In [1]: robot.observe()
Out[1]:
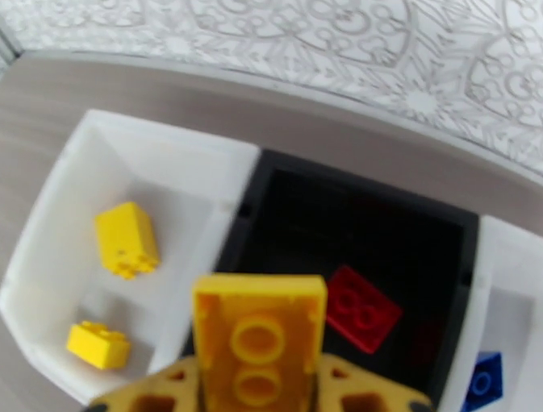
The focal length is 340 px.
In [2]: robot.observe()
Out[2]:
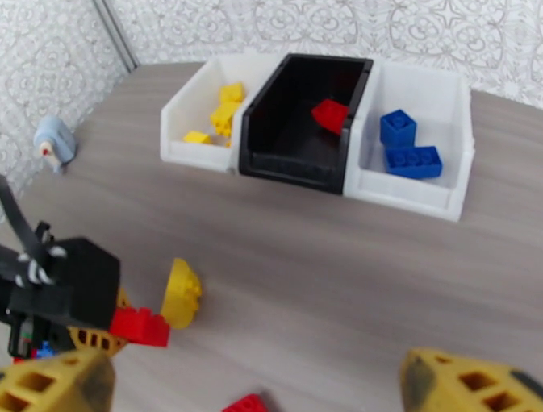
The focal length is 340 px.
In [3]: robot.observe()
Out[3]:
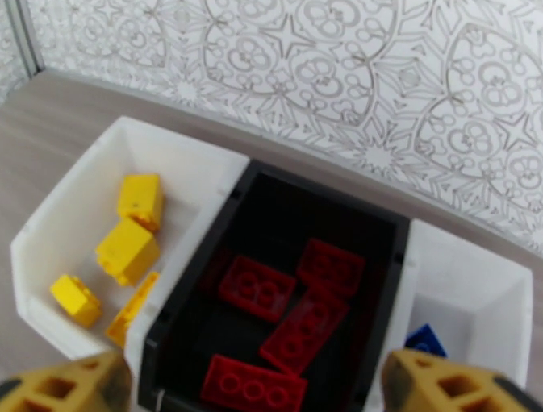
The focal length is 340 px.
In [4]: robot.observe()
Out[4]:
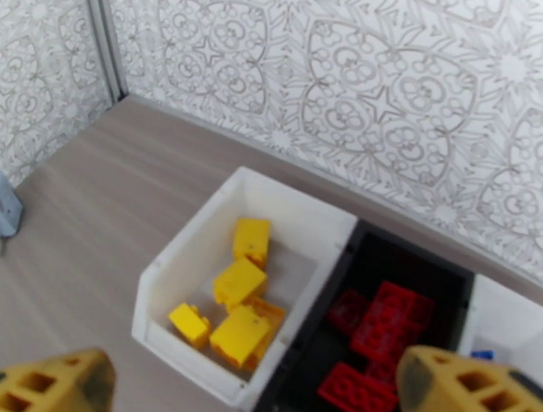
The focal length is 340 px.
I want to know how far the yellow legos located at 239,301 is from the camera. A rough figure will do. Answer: It's about 28 cm away.
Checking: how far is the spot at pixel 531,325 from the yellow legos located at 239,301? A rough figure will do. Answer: Close to 29 cm.
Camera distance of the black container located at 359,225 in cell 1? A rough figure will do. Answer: Maybe 18 cm.
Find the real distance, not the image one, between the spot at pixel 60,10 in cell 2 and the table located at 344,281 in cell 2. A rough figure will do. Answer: Estimated: 78 cm.
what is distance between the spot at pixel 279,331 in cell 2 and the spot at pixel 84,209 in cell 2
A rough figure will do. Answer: 35 cm or so.
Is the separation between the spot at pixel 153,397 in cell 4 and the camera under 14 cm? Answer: No.
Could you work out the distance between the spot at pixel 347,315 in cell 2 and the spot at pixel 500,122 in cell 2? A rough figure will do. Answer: Straight line: 35 cm.
